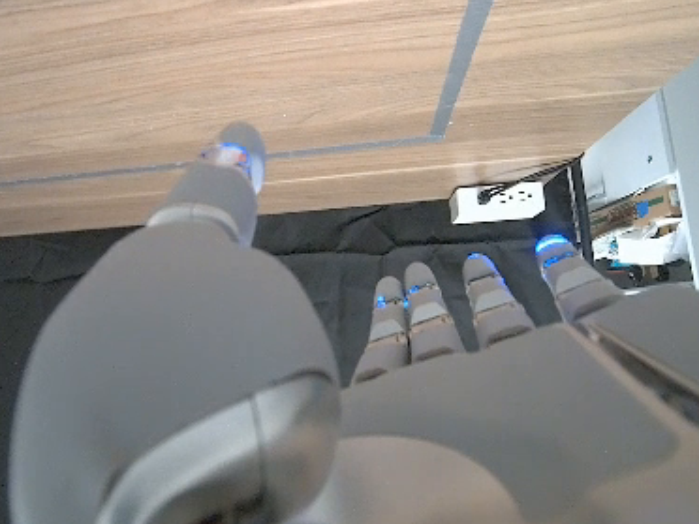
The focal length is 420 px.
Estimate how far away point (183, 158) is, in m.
0.538
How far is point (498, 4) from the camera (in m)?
0.303
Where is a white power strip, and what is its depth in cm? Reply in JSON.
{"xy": [506, 198], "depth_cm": 68.9}
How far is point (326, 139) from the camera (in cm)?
50.6
